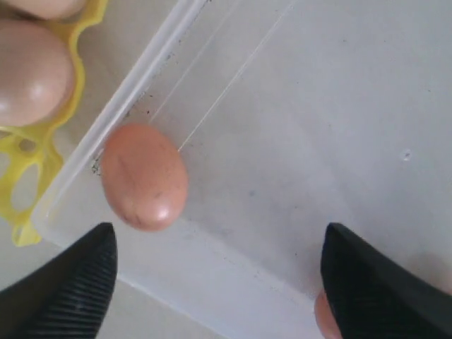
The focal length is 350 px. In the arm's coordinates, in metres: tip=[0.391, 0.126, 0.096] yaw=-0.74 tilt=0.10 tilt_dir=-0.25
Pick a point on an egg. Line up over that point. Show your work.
Egg: pixel (32, 80)
Where the gripper would land: (207, 156)
Offset right in the picture ≈ -0.072 m
Offset up in the picture ≈ 0.051 m
Picture right, in the arm's axes = (cos(yaw), sin(yaw)) = (cos(-0.74), sin(-0.74)) = (0.738, -0.674)
Picture up, in the arm's axes = (-sin(yaw), cos(yaw)) = (0.674, 0.738)
Move = offset right * picture right + offset up * picture up = -0.072 * (0.738, -0.674) + 0.051 * (0.674, 0.738) = (-0.019, 0.086) m
New position = tip + move = (0.391, 0.126) + (-0.019, 0.086) = (0.372, 0.212) m
Length of the move = sqrt((-0.019)^2 + 0.086^2) = 0.088 m
Already lined up (within 0.02 m)? 0.088 >= 0.02, so no
